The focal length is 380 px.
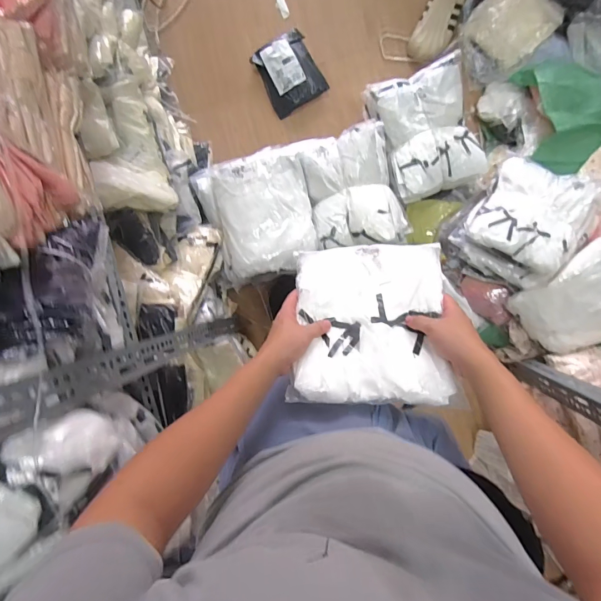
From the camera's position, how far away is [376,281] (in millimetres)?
592

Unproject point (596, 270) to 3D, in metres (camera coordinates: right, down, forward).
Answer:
(0.735, -0.074, 0.942)

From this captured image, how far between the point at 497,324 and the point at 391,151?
591mm

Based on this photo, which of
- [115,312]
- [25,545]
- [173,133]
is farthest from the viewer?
[173,133]

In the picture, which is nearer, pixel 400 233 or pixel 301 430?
pixel 301 430

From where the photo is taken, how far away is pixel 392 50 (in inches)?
47.75

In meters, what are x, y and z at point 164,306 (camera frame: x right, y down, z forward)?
(-0.328, 0.015, 0.917)

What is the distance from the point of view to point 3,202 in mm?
404

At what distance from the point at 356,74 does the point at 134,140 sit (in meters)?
0.74

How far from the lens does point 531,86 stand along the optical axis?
3.588ft

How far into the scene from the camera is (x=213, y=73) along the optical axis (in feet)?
4.36

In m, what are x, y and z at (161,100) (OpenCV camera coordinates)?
(-0.428, -0.617, 1.174)

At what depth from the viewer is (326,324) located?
1.877 ft

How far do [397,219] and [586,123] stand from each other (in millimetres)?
597

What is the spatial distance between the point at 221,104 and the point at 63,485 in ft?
4.21

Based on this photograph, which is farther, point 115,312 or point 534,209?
point 534,209

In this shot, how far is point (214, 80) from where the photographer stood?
133.0 cm

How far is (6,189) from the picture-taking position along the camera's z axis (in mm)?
408

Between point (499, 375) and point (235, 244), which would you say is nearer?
point (499, 375)

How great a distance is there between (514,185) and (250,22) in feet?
3.33

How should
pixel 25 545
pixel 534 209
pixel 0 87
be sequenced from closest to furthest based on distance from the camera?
1. pixel 25 545
2. pixel 0 87
3. pixel 534 209

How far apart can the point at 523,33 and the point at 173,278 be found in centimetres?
123.2

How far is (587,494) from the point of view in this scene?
328 millimetres
